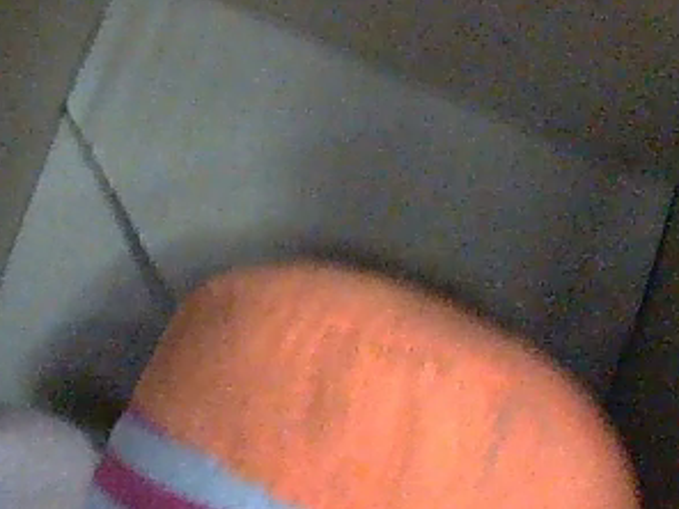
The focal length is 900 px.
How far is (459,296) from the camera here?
206mm

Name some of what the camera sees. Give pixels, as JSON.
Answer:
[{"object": "toy", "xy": [384, 423]}]

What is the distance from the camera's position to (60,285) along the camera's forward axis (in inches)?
7.58

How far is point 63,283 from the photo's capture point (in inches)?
7.58

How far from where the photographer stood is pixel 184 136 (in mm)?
197

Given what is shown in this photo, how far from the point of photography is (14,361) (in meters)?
0.19

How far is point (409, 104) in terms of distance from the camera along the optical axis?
20.6cm

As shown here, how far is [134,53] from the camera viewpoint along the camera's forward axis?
196 mm

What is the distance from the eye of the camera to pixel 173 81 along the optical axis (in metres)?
0.20
